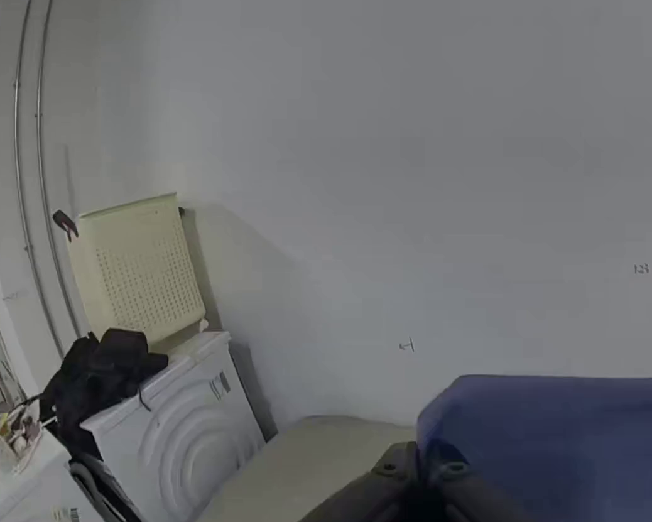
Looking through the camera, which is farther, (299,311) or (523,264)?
(299,311)

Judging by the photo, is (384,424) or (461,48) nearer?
(461,48)

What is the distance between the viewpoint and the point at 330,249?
103.8 cm

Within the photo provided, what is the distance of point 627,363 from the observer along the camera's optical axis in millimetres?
657

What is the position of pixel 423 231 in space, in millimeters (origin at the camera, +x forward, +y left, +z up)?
(880, -243, 77)

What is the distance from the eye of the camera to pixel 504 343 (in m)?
0.83

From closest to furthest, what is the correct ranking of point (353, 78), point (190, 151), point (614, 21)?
point (614, 21), point (353, 78), point (190, 151)

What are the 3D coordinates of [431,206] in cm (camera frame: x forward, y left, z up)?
(85.4, -25.6, 13.9)

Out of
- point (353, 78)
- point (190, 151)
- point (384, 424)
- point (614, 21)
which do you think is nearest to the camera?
point (614, 21)

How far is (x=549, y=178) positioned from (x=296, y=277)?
779 mm

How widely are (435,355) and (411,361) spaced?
7.8 cm

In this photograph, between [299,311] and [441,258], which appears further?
[299,311]

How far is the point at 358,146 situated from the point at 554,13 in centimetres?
60.1

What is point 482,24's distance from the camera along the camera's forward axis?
68.1 centimetres

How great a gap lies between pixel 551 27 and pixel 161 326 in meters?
1.37

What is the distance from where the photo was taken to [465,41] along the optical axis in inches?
28.03

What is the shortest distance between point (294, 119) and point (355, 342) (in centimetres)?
68.7

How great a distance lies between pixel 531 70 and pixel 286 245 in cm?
83.3

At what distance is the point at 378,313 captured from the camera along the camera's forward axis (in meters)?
1.00

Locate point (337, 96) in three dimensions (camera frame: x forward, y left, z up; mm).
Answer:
(914, -12, 444)

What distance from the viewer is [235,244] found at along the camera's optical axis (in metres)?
1.23

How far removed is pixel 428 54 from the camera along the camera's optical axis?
76.6 cm

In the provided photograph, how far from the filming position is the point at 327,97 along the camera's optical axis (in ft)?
3.04
